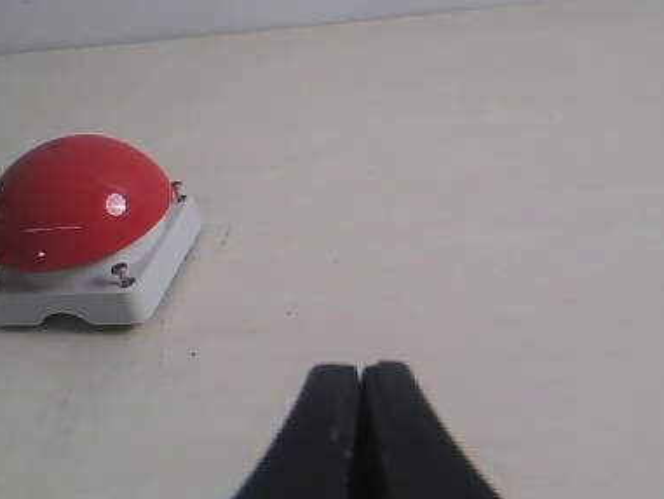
> Is the distance from the camera to the spot at (x=77, y=95) greater than the distance to the spot at (x=117, y=328)?
(a) Yes
(b) No
a
> Is the distance from the camera to the spot at (x=302, y=246) greater than the distance to the spot at (x=169, y=412)?
(a) No
(b) Yes
b
> How much is the distance from the spot at (x=169, y=412) to the spot at (x=77, y=95)?
(a) 662 millimetres
(b) 1248 millimetres
(c) 351 millimetres
c
